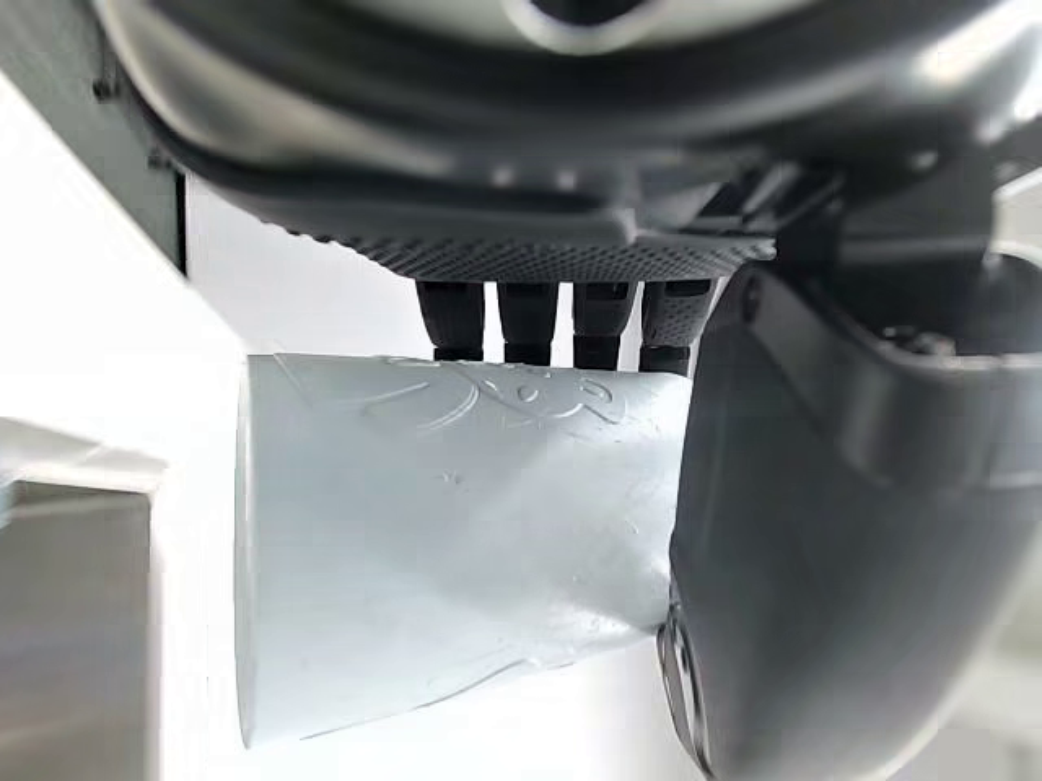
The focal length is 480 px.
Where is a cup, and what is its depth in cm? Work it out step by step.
Location: (440, 537)
Endpoints: (452, 696), (467, 363)
Span in the image = √((467 − 452)² + (696 − 363)²) = 333 px
True span ≈ 6.1 cm
Depth = focal length × true span / span in the image = 480 × 6.1 / 333 = 8.8 cm
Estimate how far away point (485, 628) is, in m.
0.09
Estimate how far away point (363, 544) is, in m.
0.08
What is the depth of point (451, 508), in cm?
8.5
